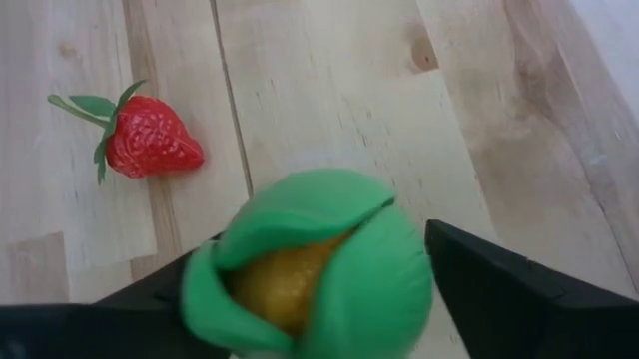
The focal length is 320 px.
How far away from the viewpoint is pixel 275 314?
0.238 ft

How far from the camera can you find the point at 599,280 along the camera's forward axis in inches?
4.35

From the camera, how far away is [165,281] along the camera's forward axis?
6.4 centimetres

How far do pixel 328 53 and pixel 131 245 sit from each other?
118 millimetres

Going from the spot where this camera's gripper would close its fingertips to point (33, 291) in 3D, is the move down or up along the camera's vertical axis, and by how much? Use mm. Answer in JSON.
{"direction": "down", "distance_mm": 31}

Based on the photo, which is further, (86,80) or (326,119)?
(86,80)

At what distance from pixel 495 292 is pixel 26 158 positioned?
0.20 metres

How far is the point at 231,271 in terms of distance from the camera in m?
0.08

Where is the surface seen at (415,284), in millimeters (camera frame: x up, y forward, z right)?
(-26, 78, 24)

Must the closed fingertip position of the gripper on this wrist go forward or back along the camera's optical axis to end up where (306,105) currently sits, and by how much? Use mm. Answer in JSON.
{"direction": "forward", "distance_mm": 26}

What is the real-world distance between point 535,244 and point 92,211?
181mm

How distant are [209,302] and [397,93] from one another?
0.10 m

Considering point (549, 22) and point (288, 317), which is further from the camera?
point (549, 22)

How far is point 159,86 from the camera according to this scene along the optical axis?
0.482ft

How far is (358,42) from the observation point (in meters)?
0.14

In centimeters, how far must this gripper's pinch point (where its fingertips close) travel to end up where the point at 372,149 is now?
3.8

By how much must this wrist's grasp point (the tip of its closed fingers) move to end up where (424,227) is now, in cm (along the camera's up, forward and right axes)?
(0.0, 1.1, 2.9)

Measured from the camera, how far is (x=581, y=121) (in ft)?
0.39

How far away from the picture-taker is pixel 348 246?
0.246ft

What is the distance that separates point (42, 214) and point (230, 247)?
12.3 centimetres

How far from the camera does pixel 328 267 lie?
0.240 ft

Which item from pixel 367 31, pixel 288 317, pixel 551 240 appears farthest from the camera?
pixel 367 31

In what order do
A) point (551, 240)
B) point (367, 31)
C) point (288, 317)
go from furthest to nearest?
point (367, 31) > point (551, 240) > point (288, 317)

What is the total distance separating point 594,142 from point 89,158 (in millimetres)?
208

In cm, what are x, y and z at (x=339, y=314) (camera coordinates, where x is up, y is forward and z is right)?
(-2.9, 7.0, 0.5)

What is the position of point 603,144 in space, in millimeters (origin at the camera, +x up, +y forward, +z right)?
(13, 117, 104)

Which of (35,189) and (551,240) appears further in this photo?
(35,189)
